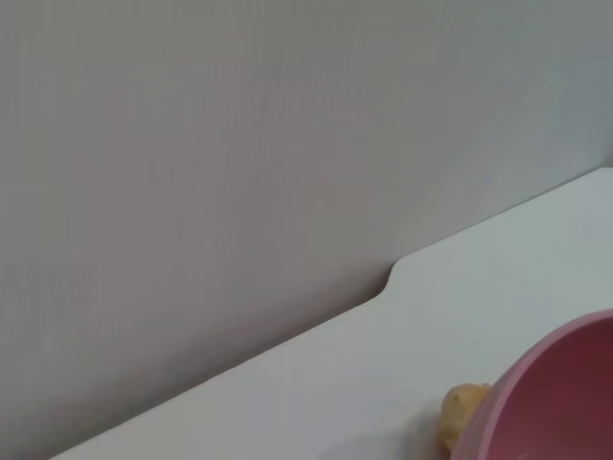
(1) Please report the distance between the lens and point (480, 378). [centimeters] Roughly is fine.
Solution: 41
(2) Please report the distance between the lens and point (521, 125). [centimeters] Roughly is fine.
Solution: 51
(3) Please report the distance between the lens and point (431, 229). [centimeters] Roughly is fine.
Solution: 51
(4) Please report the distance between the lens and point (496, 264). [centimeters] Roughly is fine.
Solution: 52
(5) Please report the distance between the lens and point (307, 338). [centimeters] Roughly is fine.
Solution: 42
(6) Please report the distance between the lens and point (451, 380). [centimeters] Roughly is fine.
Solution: 40
